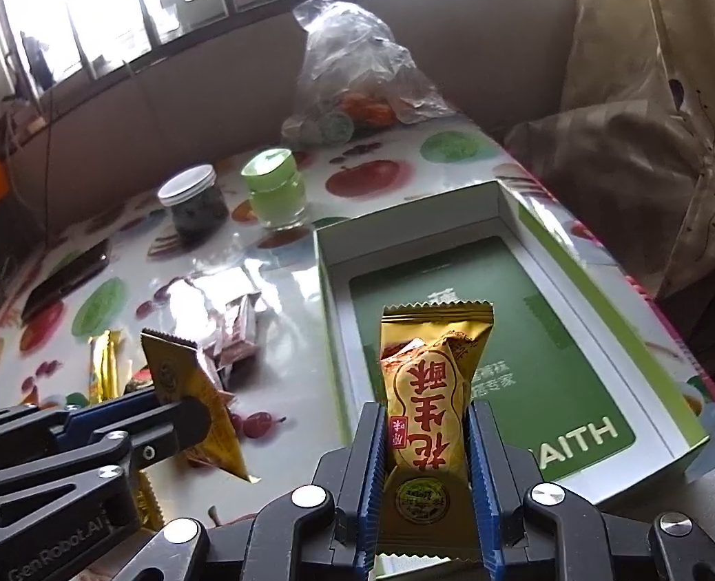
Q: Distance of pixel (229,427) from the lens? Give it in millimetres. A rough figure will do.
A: approximately 159mm
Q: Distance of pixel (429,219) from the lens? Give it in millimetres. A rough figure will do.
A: approximately 318mm
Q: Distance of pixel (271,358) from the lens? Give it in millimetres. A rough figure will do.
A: approximately 279mm
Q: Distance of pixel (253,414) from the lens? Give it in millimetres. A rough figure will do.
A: approximately 247mm
